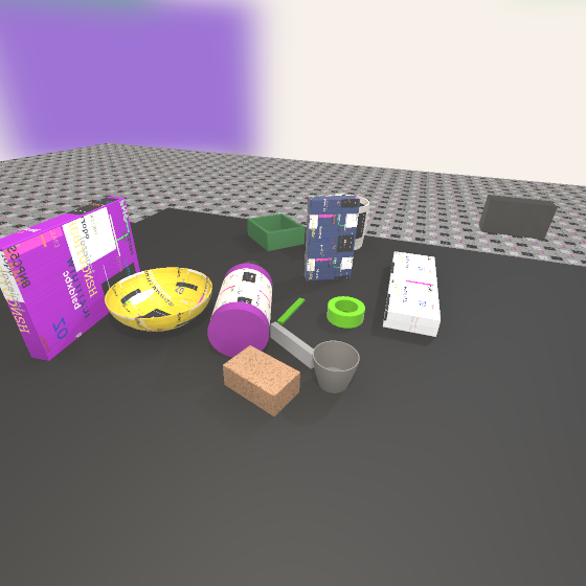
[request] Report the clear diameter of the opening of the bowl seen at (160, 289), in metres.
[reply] ~0.126 m
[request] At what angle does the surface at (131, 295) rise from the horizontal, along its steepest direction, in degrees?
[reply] ~50°
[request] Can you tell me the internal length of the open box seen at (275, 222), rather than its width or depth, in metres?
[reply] ~0.082 m
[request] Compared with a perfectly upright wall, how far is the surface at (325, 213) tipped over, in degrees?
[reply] ~0°
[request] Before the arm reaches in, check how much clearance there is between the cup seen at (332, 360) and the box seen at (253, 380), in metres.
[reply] ~0.017 m
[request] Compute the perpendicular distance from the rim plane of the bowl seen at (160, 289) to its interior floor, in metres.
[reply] ~0.042 m
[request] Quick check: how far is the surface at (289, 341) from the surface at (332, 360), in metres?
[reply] ~0.057 m
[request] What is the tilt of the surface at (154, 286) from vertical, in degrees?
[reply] ~39°
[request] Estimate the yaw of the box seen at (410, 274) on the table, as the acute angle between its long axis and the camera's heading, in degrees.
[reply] ~16°
